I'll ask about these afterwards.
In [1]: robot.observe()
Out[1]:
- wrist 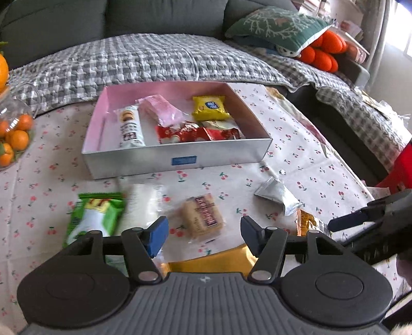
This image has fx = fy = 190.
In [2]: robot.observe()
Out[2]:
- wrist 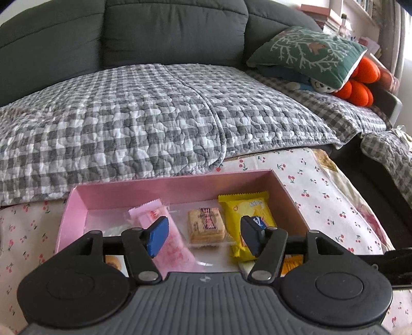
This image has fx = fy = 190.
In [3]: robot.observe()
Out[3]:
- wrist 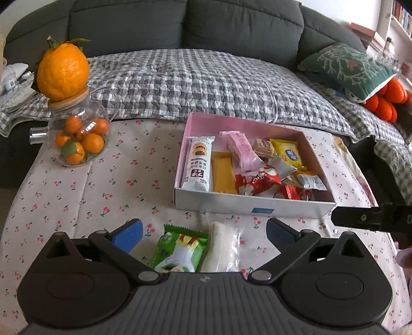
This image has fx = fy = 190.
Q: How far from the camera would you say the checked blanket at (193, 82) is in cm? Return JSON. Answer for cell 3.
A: {"answer_cm": 40.5}
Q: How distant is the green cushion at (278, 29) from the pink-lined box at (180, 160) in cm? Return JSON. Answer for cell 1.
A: {"answer_cm": 72.5}
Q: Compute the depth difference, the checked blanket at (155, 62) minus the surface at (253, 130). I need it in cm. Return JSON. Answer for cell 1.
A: {"answer_cm": 7.8}
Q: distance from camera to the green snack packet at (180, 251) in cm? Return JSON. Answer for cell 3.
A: {"answer_cm": 18.6}
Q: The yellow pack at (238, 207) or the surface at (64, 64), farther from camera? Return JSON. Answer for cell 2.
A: {"answer": "surface at (64, 64)"}
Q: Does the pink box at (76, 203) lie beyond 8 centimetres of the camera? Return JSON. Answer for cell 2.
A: {"answer": true}
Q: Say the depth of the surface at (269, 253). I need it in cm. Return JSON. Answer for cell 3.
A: {"answer_cm": 23.0}
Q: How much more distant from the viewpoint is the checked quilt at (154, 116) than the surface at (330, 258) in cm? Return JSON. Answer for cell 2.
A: {"answer_cm": 20.2}
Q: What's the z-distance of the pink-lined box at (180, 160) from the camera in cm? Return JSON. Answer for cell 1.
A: {"answer_cm": 23.4}
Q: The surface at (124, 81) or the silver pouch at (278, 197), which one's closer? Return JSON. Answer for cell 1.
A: {"answer": "silver pouch at (278, 197)"}
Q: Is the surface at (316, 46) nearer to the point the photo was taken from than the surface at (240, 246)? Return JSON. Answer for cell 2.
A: {"answer": false}
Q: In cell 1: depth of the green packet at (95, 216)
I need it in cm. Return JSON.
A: {"answer_cm": 14.8}
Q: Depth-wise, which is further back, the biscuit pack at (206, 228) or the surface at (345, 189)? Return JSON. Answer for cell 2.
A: {"answer": "surface at (345, 189)"}
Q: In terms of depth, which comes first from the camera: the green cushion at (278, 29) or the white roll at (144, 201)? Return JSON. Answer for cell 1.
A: {"answer": "white roll"}
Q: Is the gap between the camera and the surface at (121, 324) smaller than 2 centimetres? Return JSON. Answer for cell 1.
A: {"answer": false}
